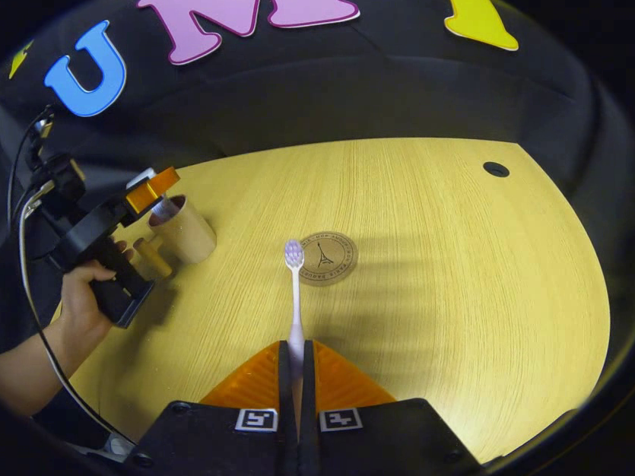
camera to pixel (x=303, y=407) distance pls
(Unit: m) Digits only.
0.071

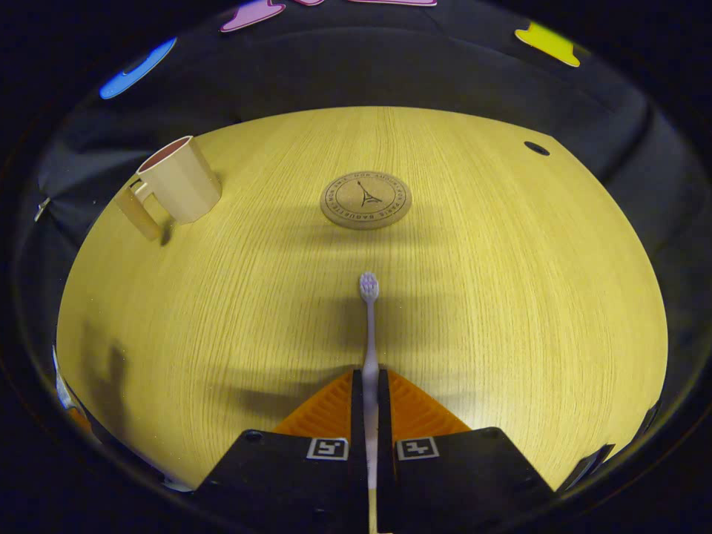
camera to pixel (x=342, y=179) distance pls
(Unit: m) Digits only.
0.251

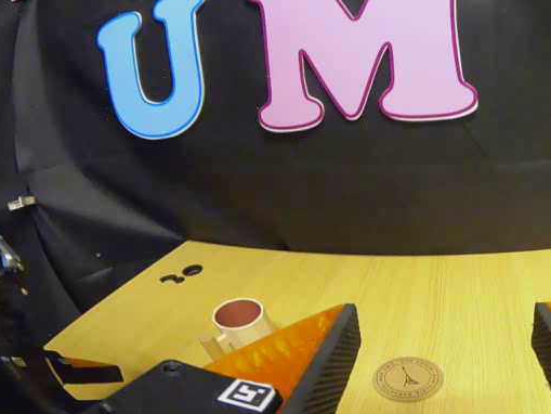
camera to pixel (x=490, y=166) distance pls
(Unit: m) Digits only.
0.468

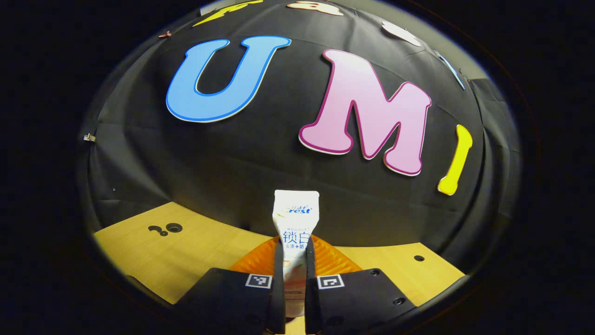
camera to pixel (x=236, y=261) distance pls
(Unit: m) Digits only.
0.273

